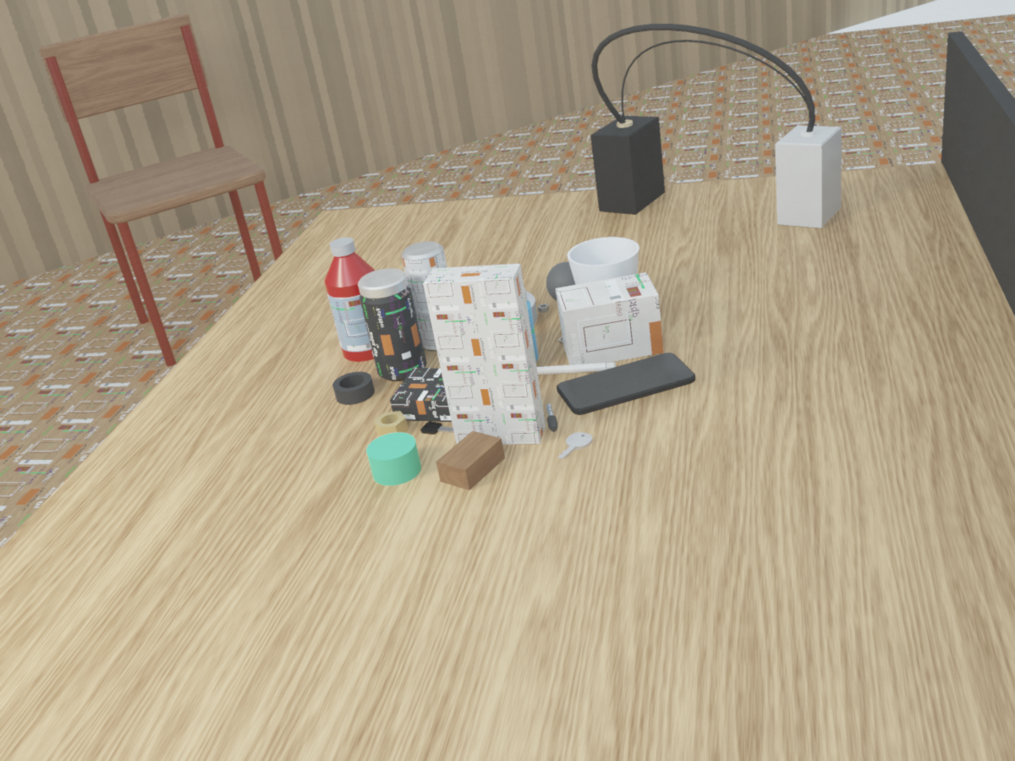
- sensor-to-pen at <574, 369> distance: 1227 mm
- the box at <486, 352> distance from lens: 1064 mm
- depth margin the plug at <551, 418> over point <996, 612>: 328 mm
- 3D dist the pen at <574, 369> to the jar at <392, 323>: 224 mm
